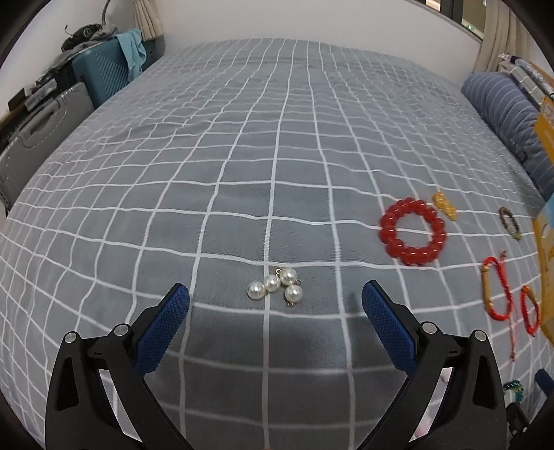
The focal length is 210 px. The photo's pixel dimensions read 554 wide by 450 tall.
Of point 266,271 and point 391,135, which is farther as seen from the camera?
point 391,135

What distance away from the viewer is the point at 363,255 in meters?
0.143

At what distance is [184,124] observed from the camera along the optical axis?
277mm

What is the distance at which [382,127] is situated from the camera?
284 mm

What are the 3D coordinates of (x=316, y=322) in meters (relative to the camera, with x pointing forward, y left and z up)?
(0.118, -0.025, -0.057)

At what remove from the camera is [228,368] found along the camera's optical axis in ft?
0.326

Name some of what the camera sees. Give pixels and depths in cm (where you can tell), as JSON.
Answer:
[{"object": "grey checked bedsheet", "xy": [242, 156], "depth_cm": 21.4}, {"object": "striped pillow", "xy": [502, 114]}]

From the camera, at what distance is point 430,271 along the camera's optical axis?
0.445 ft

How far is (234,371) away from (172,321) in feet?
0.151

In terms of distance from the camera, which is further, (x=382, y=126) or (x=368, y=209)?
(x=382, y=126)

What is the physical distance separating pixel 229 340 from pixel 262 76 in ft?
1.832

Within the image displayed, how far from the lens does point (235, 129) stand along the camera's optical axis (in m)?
0.258

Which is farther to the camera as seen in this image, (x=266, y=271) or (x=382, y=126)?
(x=382, y=126)

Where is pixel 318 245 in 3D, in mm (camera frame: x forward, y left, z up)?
(149, -31, -13)

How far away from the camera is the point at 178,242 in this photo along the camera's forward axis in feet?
0.485

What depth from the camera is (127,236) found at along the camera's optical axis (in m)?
0.149

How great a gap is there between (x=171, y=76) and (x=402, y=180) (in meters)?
0.740

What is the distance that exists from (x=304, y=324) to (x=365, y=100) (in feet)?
1.488
